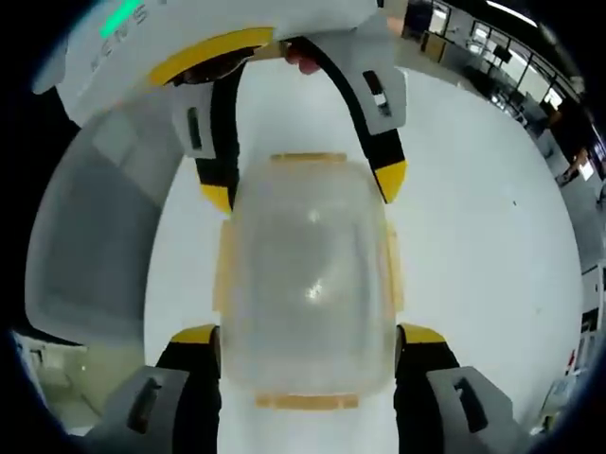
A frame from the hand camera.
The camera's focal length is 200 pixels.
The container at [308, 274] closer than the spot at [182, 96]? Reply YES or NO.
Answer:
NO
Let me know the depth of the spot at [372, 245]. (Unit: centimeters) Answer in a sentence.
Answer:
The range from the camera to the spot at [372, 245] is 16.2 centimeters.
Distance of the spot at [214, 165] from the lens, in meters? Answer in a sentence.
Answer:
Looking through the camera, the spot at [214, 165] is about 0.103 meters away.
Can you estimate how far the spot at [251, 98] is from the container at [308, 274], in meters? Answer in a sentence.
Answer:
The real-world distance between the container at [308, 274] and the spot at [251, 98] is approximately 0.344 meters.
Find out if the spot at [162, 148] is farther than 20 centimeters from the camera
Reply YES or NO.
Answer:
YES
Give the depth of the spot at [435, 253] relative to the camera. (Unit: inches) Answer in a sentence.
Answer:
The distance from the camera to the spot at [435, 253] is 7.6 inches.
